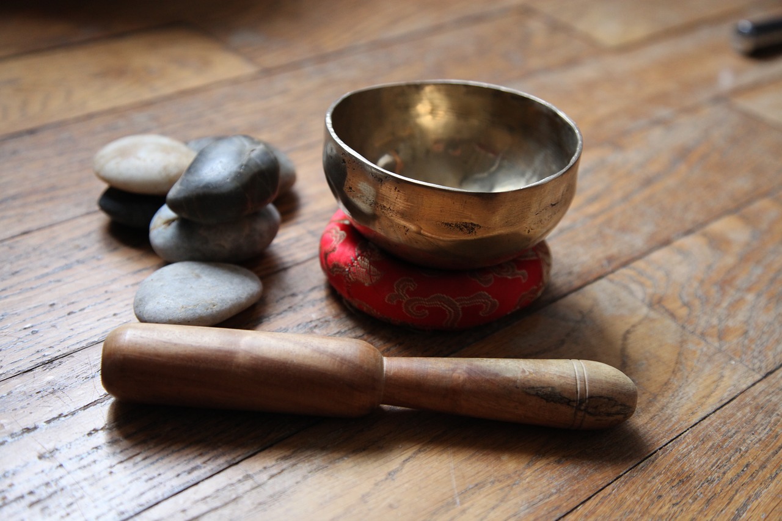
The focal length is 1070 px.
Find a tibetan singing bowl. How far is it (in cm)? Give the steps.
Position in the image: (449, 170)
Edge pixels: (323, 156), (574, 181)
Span in the image = √((574 − 323)² + (181 − 156)²) = 252 px
Physical span ≈ 11.1 cm
Depth = focal length × physical span / span in the image = 1070 × 11.1 / 252 = 47.1 cm
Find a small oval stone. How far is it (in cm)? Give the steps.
Position in the image: (212, 237)
Edge pixels: (149, 239), (276, 234)
Span in the image = √((276 − 149)² + (239 − 234)²) = 127 px
Physical span ≈ 5.5 cm
Depth = focal length × physical span / span in the image = 1070 × 5.5 / 127 = 46.3 cm
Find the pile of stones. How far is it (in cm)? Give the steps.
Position in the image: (196, 217)
Edge pixels: (181, 142), (217, 322)
Span in the image = √((217 − 181)² + (322 − 142)²) = 184 px
Physical span ≈ 7.9 cm
Depth = focal length × physical span / span in the image = 1070 × 7.9 / 184 = 45.9 cm
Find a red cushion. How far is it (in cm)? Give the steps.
Position in the image: (426, 284)
Edge pixels: (321, 267), (537, 297)
Span in the image = √((537 − 321)² + (297 − 267)²) = 218 px
Physical span ≈ 9.0 cm
Depth = focal length × physical span / span in the image = 1070 × 9.0 / 218 = 44.2 cm
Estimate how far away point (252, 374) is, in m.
0.386
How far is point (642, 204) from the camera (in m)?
0.545
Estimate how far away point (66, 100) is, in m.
0.591
